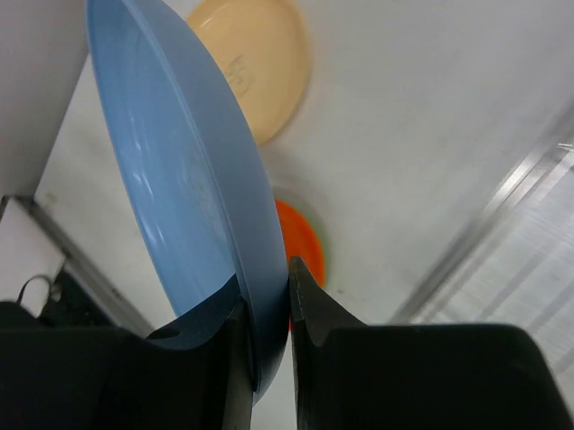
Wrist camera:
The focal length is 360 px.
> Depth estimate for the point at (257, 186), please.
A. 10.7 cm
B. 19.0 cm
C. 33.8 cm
A
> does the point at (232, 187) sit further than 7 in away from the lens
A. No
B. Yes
A
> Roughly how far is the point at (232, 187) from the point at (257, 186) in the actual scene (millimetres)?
10 mm
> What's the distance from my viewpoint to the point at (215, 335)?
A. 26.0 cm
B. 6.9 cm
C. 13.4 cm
B
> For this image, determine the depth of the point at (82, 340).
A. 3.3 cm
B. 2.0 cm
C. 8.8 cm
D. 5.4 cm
A
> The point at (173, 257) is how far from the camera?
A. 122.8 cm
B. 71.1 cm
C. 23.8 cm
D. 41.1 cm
C
